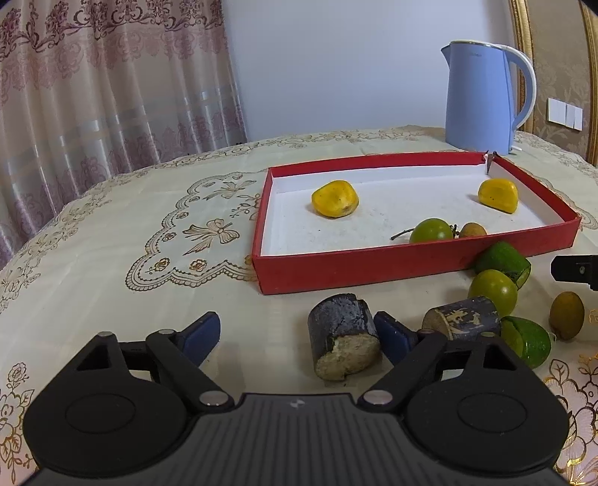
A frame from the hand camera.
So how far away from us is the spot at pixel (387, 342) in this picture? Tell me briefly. Close to 11.9 cm.
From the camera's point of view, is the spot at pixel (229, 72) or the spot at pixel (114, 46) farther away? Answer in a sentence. I think the spot at pixel (229, 72).
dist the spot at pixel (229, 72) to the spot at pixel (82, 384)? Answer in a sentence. It comes to 143.2 cm.
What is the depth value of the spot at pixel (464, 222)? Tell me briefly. 24.5 cm.
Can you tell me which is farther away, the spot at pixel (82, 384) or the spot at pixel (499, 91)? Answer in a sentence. The spot at pixel (499, 91) sits farther back.
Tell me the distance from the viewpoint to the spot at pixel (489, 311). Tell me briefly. Depth: 11.9 cm.
